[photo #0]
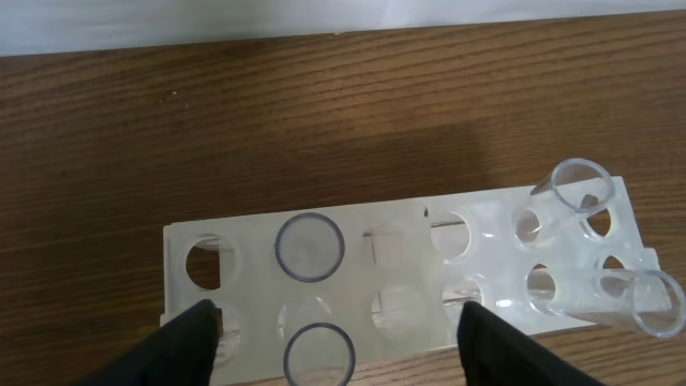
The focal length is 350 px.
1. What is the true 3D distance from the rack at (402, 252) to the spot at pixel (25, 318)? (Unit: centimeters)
20.8 cm
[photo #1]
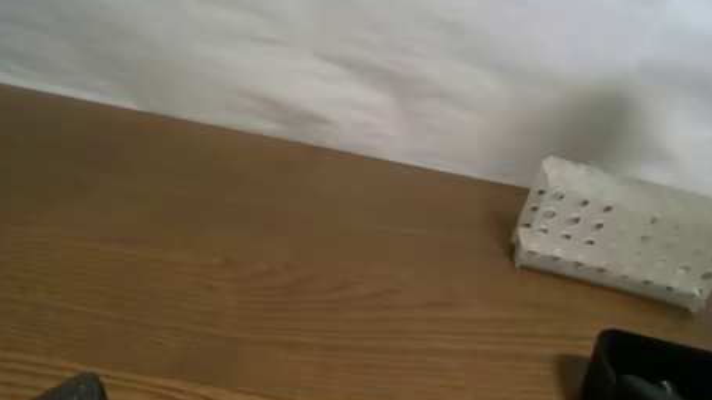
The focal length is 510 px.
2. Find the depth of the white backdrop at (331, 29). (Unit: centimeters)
57.3 cm
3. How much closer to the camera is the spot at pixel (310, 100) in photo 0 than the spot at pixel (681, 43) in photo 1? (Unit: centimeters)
33.2 cm
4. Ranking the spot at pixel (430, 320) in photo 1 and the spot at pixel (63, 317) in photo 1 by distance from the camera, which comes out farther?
the spot at pixel (430, 320) in photo 1
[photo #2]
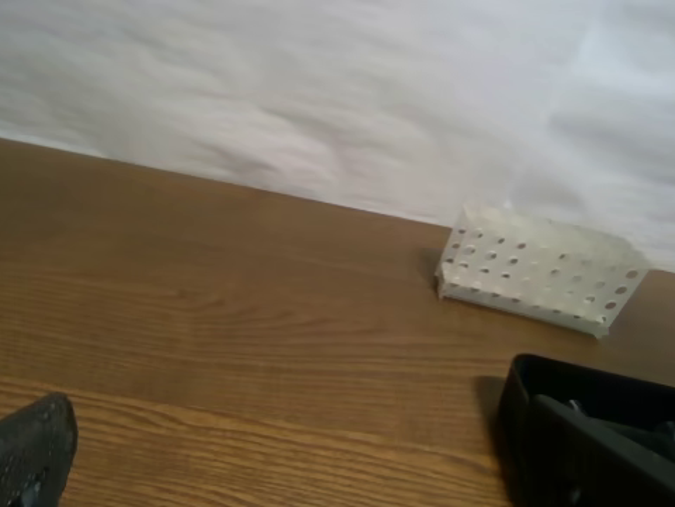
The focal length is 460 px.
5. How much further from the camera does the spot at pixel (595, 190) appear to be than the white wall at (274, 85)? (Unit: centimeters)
8.9 cm
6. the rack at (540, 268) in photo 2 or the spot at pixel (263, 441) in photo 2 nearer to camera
the spot at pixel (263, 441) in photo 2
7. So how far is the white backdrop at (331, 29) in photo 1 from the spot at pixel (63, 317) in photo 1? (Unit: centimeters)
39.9 cm
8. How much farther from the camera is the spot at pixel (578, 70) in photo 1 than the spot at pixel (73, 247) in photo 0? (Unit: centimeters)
38.5 cm
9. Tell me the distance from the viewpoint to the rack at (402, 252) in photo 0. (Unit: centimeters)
12.5 cm
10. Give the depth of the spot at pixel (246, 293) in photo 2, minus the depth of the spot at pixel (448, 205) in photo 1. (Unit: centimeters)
-15.0 cm
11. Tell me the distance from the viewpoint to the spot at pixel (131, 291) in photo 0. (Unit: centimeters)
19.5 cm
